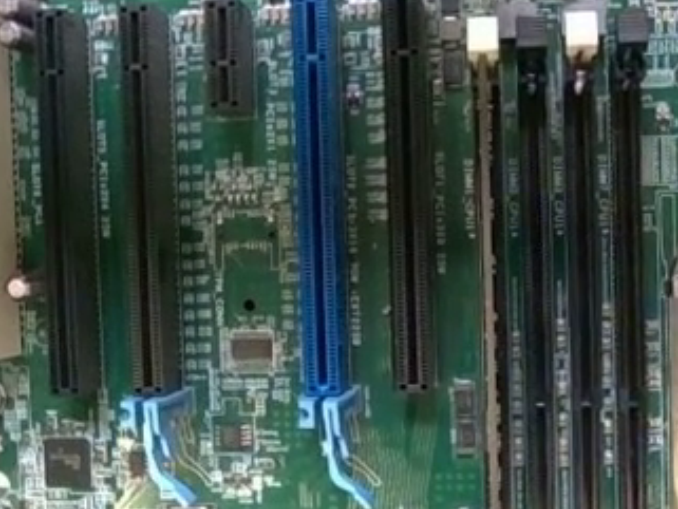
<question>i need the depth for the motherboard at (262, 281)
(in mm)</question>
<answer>I'd say 202 millimeters.</answer>
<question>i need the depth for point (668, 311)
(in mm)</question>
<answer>I'd say 181 millimeters.</answer>
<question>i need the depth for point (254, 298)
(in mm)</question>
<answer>I'd say 202 millimeters.</answer>
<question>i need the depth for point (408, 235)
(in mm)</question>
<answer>I'd say 190 millimeters.</answer>
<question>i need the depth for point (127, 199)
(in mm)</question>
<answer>I'd say 204 millimeters.</answer>
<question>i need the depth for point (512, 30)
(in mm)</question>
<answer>I'd say 184 millimeters.</answer>
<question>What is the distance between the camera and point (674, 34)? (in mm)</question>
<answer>Depth: 181 millimeters.</answer>
